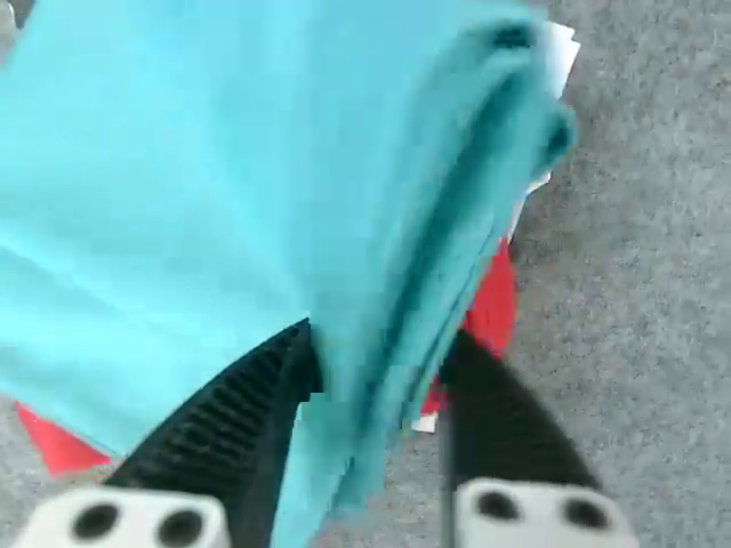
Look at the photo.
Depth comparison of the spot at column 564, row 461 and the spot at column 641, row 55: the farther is the spot at column 641, row 55.
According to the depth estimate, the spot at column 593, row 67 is 21.5 cm from the camera.
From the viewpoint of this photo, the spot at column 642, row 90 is 21.8 cm away.
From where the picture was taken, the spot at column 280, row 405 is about 10.3 cm away.
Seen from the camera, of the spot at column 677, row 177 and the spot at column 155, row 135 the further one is the spot at column 677, row 177.
